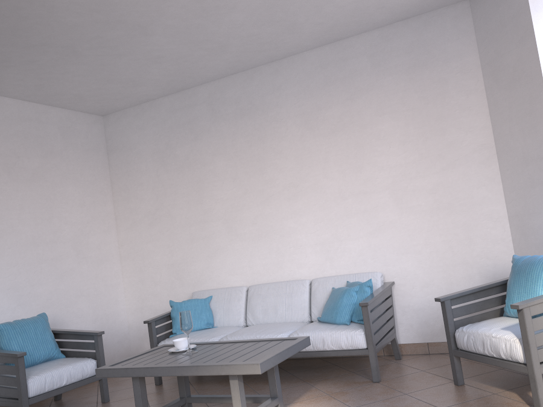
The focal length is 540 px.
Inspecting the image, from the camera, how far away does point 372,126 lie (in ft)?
15.8

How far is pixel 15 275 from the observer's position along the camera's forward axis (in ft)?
16.3

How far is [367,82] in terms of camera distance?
483 cm

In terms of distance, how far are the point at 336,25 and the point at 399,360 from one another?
2.91 meters

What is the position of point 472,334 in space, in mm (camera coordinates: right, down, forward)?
(1285, 840, 3410)

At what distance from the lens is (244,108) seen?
5428 mm

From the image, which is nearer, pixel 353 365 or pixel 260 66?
pixel 353 365

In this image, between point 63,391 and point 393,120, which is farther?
point 393,120

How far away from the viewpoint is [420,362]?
435 centimetres

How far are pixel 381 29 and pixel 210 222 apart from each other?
2.53 metres

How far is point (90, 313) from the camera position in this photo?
18.6 feet

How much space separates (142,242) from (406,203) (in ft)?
9.86

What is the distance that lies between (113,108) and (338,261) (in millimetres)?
3099

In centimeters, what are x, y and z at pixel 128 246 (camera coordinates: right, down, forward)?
(-163, 50, 612)

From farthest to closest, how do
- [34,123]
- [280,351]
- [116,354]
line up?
[116,354]
[34,123]
[280,351]

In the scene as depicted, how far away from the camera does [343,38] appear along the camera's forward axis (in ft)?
16.2

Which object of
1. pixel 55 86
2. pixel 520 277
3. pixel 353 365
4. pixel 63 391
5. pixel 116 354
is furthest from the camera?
pixel 116 354

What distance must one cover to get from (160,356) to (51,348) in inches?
54.9

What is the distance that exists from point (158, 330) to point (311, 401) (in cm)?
189

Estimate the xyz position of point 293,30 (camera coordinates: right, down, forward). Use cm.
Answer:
(19, -148, 456)

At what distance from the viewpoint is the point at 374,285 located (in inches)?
179

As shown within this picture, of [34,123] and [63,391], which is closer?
[63,391]

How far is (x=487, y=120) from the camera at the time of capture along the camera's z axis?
4370 mm
